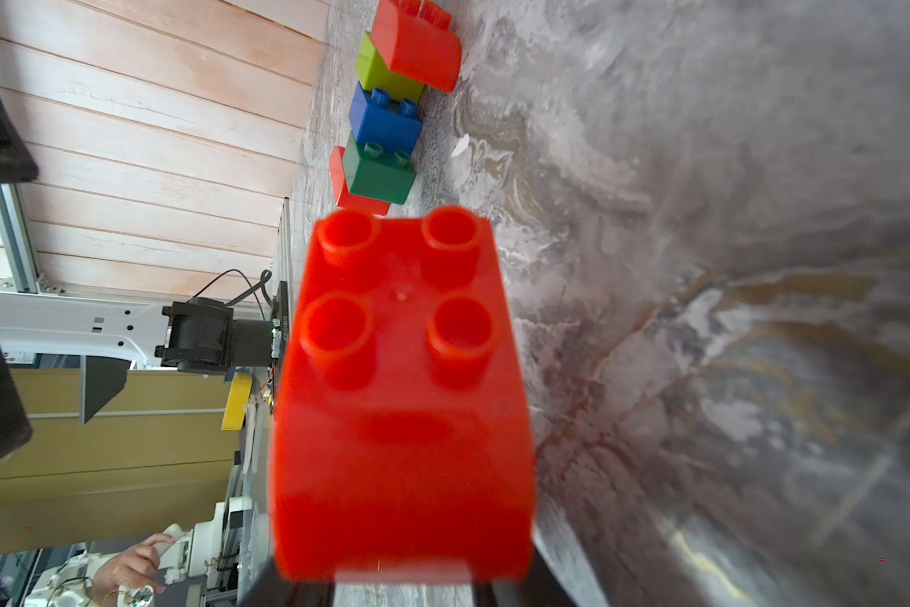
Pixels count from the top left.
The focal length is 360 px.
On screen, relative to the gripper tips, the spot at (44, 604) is lower.
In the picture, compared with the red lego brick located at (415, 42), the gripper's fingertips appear lower.
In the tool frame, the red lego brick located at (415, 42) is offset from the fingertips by 0.002 m to the right, 0.102 m up and 0.120 m forward.
